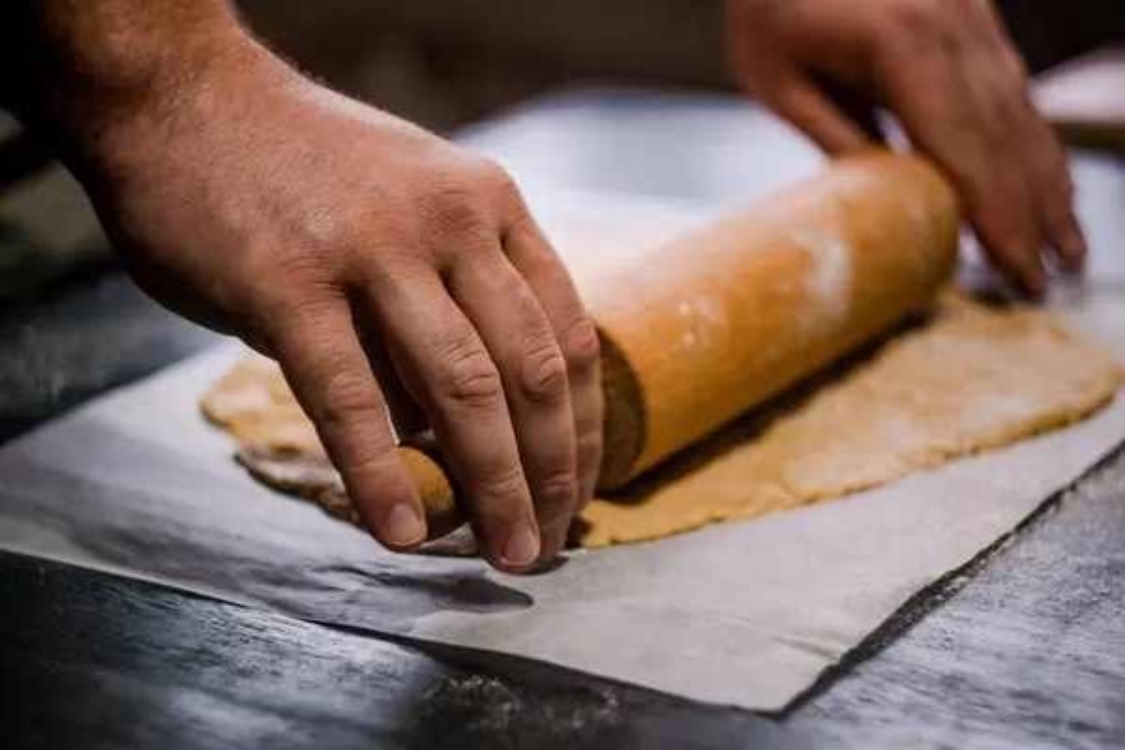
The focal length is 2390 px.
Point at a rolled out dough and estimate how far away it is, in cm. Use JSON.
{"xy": [788, 445], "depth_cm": 87.2}
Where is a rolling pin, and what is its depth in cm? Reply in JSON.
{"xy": [752, 308], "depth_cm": 86.7}
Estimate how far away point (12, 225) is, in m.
1.08
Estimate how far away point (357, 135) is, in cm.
76.2
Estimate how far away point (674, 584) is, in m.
0.78
